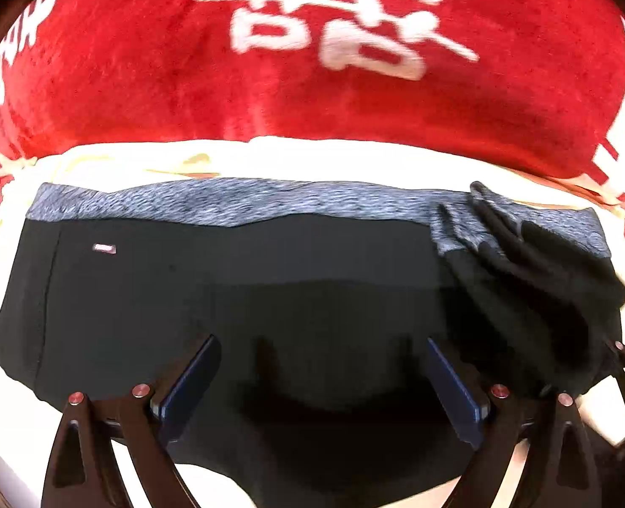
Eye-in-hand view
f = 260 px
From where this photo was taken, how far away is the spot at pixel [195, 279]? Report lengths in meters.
0.184 m.
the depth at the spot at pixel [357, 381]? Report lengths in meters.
0.144 m.
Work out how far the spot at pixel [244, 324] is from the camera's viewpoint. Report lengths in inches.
6.6 in.
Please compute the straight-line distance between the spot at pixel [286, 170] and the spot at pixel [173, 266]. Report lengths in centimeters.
12.5 cm.
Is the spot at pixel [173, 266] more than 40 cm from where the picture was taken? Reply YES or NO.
NO.
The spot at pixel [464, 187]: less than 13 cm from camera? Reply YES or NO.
NO.
